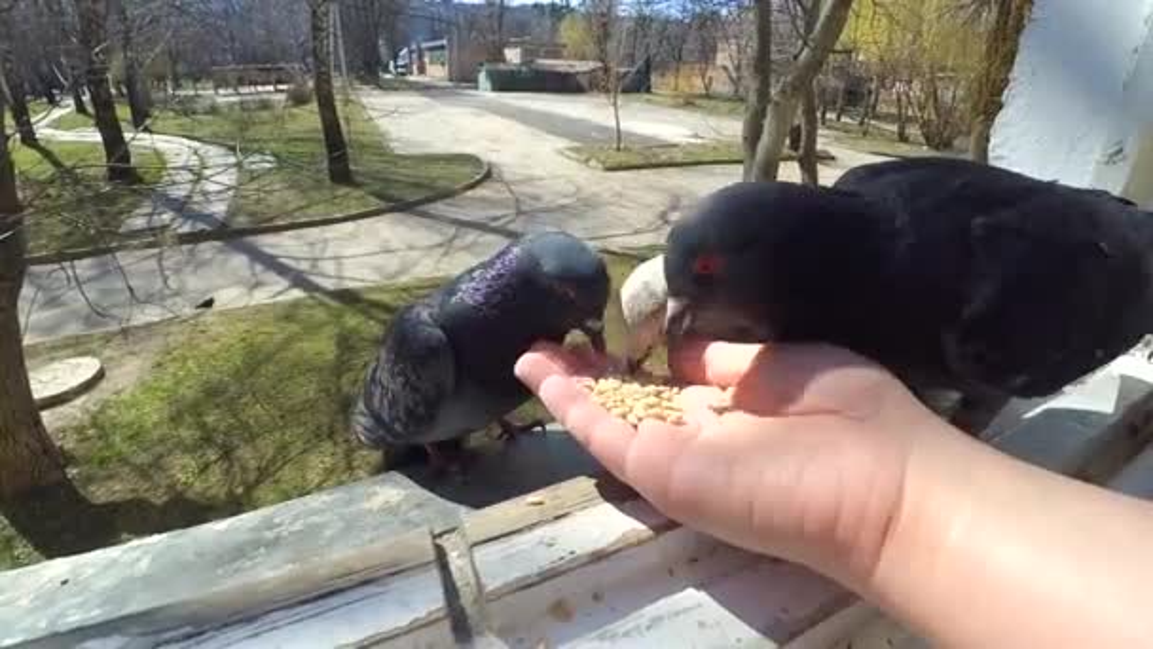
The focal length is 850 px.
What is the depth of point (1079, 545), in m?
0.265
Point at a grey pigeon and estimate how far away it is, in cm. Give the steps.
Location: (924, 276)
Endpoints: (666, 257), (1152, 291)
Apparent span = √((1152 - 666)² + (291 - 257)²) = 487 px
Actual span ≈ 21.6 cm
Distance = focal length × actual span / apparent span = 850 × 21.6 / 487 = 37.7 cm
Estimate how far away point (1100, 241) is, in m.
0.392
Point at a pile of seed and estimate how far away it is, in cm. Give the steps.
Location: (636, 399)
Endpoints: (581, 382), (683, 412)
Apparent span = √((683 - 581)² + (412 - 382)²) = 106 px
Actual span ≈ 4.7 cm
Distance = focal length × actual span / apparent span = 850 × 4.7 / 106 = 37.7 cm
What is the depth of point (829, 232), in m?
0.365
